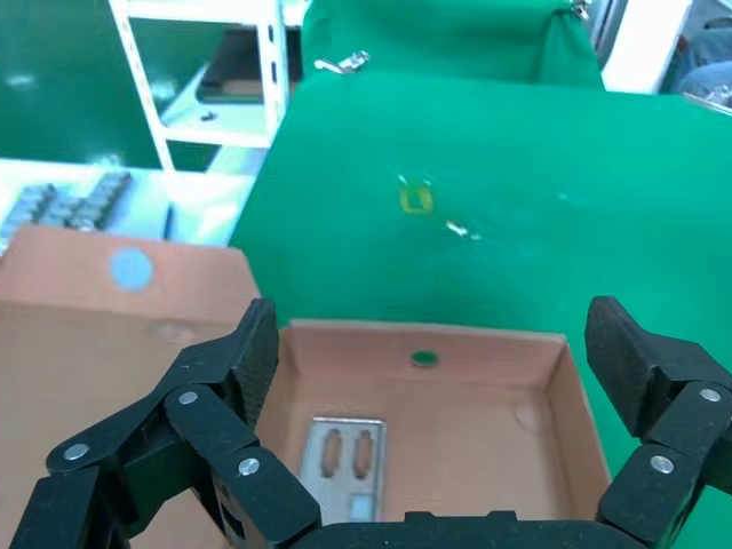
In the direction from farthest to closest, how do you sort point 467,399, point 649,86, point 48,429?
1. point 649,86
2. point 467,399
3. point 48,429

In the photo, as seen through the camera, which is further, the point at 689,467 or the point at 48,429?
the point at 48,429

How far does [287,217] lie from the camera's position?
0.460 meters

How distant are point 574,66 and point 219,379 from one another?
1161 millimetres

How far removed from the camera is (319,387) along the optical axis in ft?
1.069

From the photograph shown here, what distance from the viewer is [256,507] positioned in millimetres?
80

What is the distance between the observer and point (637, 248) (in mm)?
443

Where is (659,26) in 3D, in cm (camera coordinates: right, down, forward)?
(91.7, -77.5, 149.6)

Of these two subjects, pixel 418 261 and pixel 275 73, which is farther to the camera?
pixel 275 73

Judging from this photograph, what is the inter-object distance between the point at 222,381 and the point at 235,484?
3.6 cm

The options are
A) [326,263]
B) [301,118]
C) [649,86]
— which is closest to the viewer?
[326,263]

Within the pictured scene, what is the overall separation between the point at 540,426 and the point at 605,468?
0.064 m

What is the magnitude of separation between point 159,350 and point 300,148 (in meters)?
0.317

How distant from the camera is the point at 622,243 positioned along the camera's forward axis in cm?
44.8

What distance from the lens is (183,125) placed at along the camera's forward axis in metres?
1.518

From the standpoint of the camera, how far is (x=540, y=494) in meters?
0.277

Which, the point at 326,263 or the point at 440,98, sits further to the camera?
the point at 440,98

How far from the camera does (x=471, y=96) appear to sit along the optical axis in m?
0.650

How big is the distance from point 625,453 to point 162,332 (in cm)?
29.3

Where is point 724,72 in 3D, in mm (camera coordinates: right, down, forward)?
(1065, -601, 1408)

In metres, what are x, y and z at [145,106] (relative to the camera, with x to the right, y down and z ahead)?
(-0.614, -0.470, 1.432)

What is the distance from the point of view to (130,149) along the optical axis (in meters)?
1.945

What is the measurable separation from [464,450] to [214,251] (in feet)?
0.628
